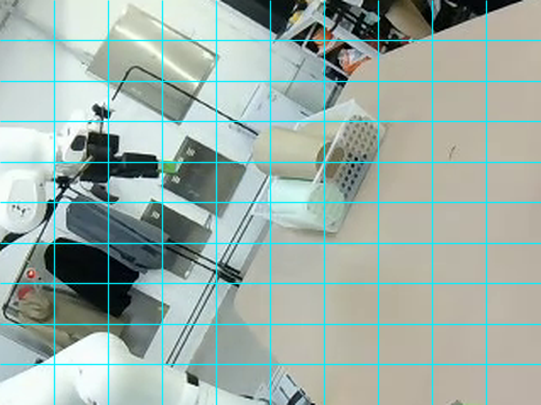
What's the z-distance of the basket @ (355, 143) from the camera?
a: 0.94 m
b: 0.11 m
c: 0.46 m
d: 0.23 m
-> a
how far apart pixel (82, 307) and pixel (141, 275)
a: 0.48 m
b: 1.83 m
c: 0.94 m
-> a
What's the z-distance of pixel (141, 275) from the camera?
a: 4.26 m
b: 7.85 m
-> a
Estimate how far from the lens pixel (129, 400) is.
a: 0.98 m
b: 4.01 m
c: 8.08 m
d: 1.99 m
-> a
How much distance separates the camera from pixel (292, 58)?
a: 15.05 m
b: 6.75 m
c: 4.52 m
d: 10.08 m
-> c
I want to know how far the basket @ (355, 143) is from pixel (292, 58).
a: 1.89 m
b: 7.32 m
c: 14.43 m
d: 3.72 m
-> d
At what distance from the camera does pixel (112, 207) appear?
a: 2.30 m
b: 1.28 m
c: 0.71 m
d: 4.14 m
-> d
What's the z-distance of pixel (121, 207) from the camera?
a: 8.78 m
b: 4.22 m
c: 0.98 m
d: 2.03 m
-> b
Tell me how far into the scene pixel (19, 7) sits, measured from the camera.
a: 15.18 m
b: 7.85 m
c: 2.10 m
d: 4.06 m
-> d
